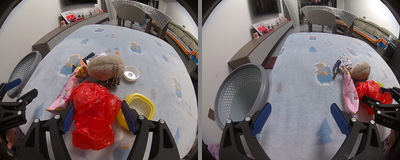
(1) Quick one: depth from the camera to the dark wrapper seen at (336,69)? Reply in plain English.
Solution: About 20.1 cm.
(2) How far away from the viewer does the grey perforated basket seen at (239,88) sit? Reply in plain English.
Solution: Estimated at 27.6 cm.
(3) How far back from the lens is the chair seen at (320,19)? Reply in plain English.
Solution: It's 67.7 cm away.
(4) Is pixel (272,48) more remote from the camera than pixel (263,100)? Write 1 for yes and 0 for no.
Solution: 1
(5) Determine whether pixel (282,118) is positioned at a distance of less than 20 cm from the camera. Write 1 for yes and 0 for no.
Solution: 1
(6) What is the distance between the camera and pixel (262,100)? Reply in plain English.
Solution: Depth: 14.9 cm.
